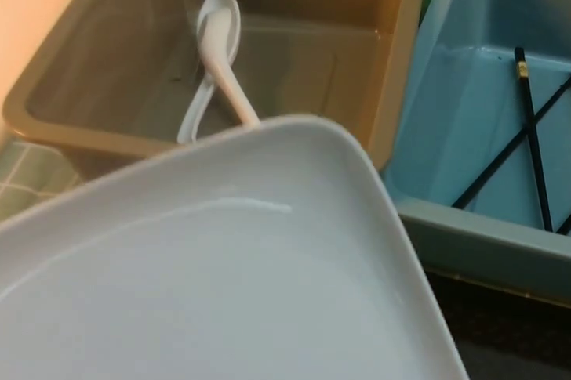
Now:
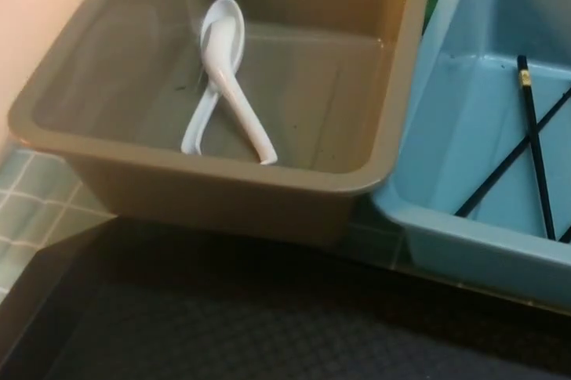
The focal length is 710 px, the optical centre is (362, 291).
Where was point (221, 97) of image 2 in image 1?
[217, 88]
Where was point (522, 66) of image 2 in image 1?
[520, 57]
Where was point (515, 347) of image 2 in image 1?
[512, 339]
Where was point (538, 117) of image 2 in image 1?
[535, 109]
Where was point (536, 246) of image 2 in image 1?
[533, 237]
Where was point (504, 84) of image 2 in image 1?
[502, 75]
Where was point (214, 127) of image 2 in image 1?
[210, 118]
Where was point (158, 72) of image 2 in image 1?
[154, 63]
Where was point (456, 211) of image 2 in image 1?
[454, 203]
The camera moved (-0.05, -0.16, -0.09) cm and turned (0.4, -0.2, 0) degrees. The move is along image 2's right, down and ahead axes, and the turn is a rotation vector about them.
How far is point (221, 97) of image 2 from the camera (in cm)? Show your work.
Match in image 1: (217, 88)
Lens distortion: small
Corrected for the turn = (217, 88) rotated by (-0.4, 0.2, 0) degrees = (220, 93)
Disparity in y = 93 - 97 = -4 px, too small to triangulate
Estimated depth ≈ 56.4 cm
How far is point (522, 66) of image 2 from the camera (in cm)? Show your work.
Match in image 1: (520, 57)
Lens distortion: small
Corrected for the turn = (520, 57) rotated by (-0.4, 0.2, 0) degrees = (522, 62)
Disparity in y = 62 - 66 = -4 px, too small to triangulate
Estimated depth ≈ 57.6 cm
